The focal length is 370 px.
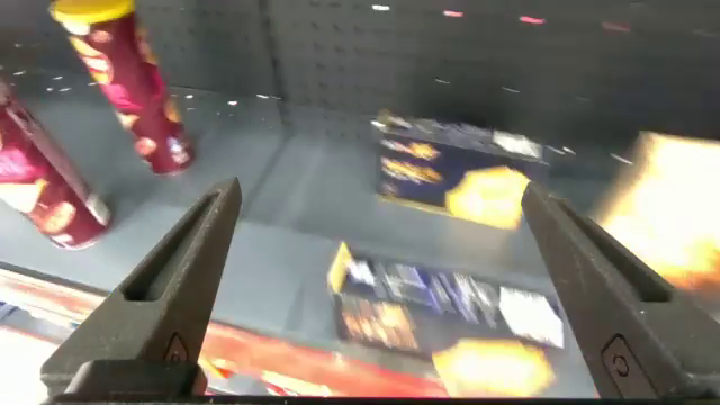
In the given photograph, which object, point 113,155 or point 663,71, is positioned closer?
point 663,71

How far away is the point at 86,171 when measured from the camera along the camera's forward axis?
1.706 feet

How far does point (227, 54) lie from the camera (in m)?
0.482

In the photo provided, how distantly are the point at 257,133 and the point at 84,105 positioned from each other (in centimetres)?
31.9

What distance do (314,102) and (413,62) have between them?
149 millimetres

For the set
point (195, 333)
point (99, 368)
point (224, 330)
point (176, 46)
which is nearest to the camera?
point (99, 368)

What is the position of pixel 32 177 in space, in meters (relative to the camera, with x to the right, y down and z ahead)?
(-0.310, -0.023, 0.350)

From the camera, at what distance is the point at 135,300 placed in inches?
2.90

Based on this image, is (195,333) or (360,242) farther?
(360,242)

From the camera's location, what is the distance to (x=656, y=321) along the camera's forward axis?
0.070 metres

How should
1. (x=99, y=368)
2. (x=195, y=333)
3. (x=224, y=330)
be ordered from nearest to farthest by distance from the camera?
(x=99, y=368) → (x=195, y=333) → (x=224, y=330)

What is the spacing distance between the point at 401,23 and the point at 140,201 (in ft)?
1.278

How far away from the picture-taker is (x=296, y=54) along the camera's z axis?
46.0 cm

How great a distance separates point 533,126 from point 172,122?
0.453 m

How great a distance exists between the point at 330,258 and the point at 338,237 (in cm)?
2.8

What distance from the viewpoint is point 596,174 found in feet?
1.585

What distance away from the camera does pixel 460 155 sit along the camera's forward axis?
1.277ft

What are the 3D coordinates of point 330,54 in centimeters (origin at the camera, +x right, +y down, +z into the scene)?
(-3.3, -18.0, 45.0)

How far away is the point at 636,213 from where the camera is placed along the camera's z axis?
361mm

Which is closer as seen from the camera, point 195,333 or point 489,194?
point 195,333

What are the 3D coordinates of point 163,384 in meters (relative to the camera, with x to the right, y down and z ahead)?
(-0.032, 0.030, 0.060)

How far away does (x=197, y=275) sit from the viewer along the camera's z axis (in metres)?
0.087

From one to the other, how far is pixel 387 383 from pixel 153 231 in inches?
12.52
